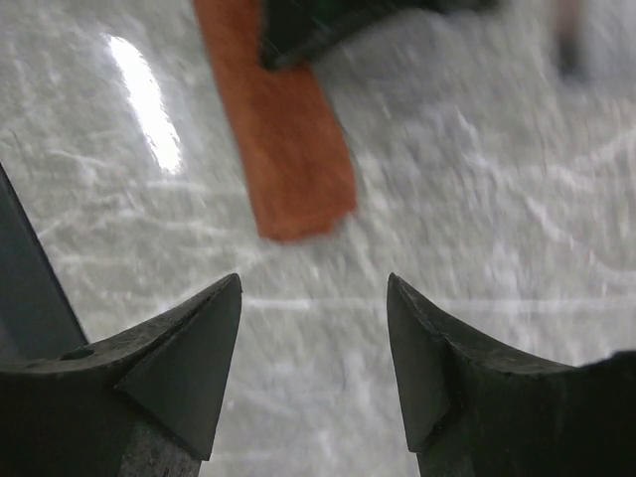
### Figure out the distance from the fingertips to the towel at 283,149. In centimeters, please. Digits only.
10.0

